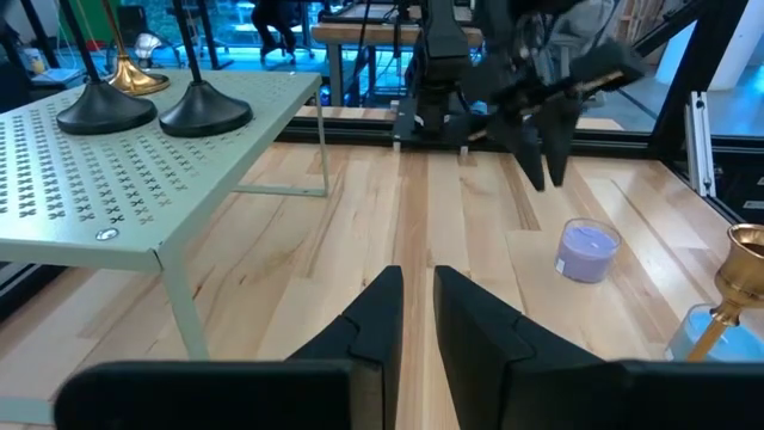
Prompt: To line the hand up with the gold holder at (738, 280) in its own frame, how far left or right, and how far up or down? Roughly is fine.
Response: 147 mm to the right / 28 mm down.

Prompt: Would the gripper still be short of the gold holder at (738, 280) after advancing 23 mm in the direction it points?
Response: Yes.

